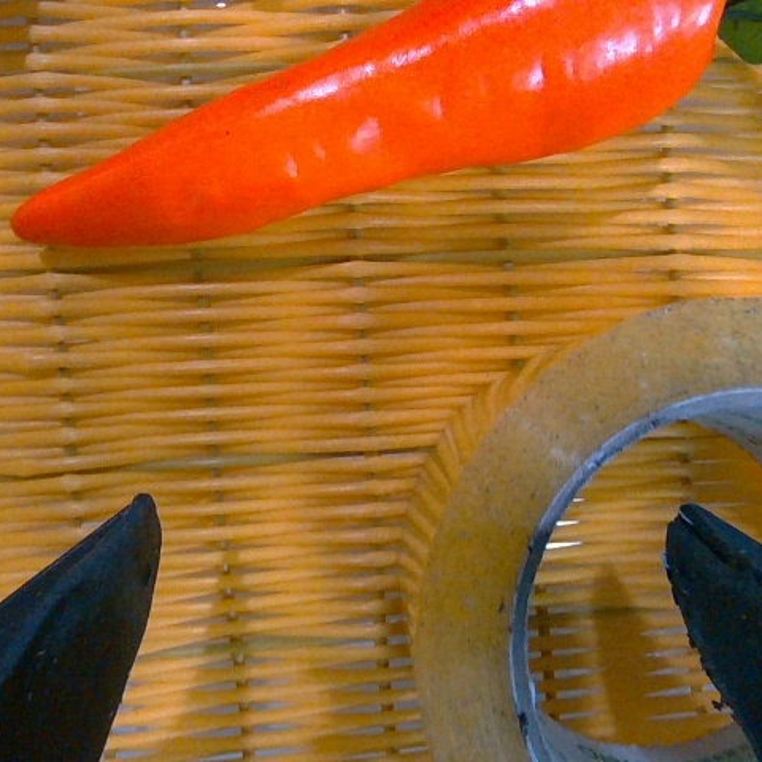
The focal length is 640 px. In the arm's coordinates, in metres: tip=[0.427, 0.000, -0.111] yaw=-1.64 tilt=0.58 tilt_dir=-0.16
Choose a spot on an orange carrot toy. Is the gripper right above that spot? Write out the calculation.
Orange carrot toy: at (457, 83)
Where the gripper would land: (398, 516)
Offset right in the picture: about 0.010 m
Offset up in the picture: about 0.078 m
Picture right, in the arm's axes = (cos(yaw), sin(yaw)) = (cos(-1.64), sin(-1.64)) = (-0.069, -0.998)
Picture up, in the arm's axes = (-sin(yaw), cos(yaw)) = (0.998, -0.069)
Move = offset right * picture right + offset up * picture up = 0.010 * (-0.069, -0.998) + 0.078 * (0.998, -0.069) = (0.077, -0.015) m
New position = tip + move = (0.427, 0.000) + (0.077, -0.015) = (0.504, -0.015) m
Distance to move = sqrt(0.077^2 + (-0.015)^2) = 0.078 m
Lined up (within 0.02 m)? 0.078 >= 0.02, so no
